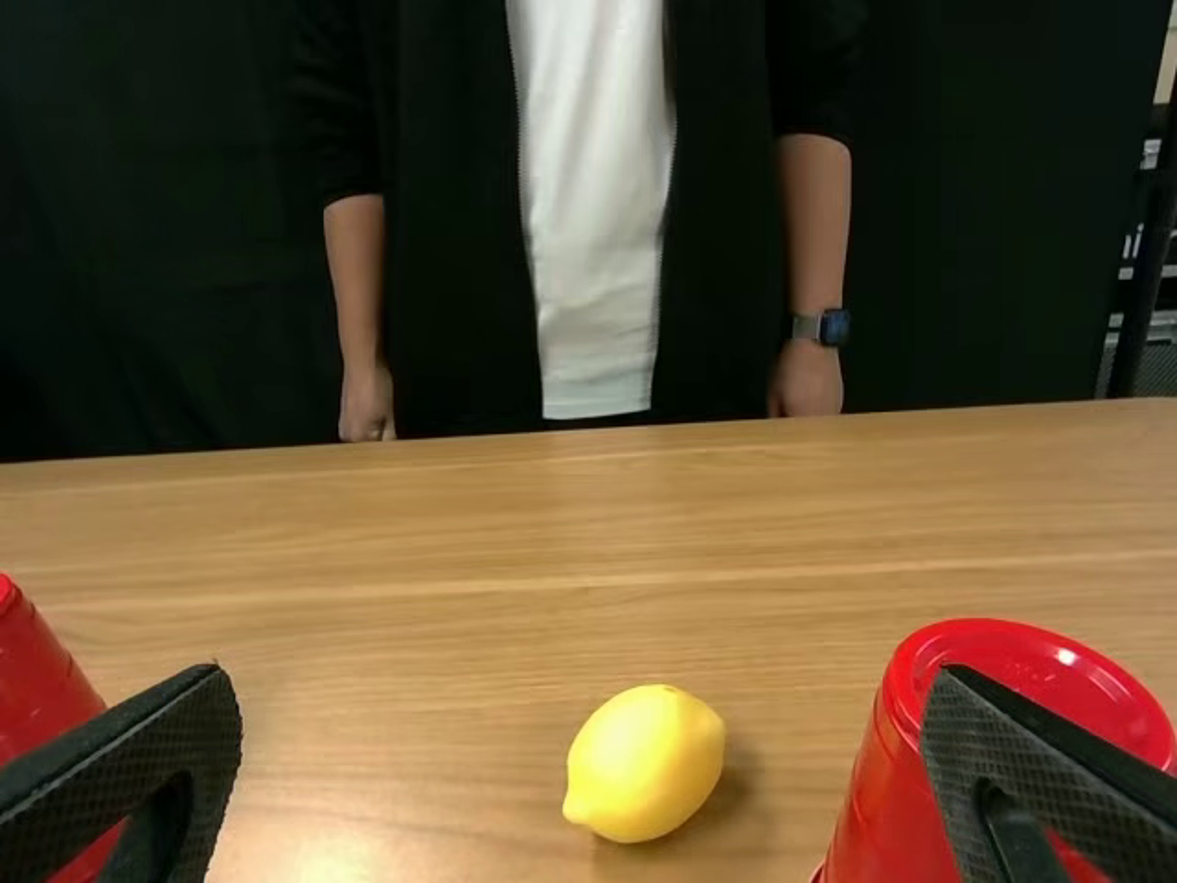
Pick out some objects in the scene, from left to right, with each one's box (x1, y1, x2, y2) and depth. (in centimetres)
- yellow lemon: [563, 684, 725, 843]; 25.6 cm
- smartwatch: [791, 309, 850, 348]; 66.9 cm
- red plastic cup: [813, 620, 1177, 883]; 17.7 cm

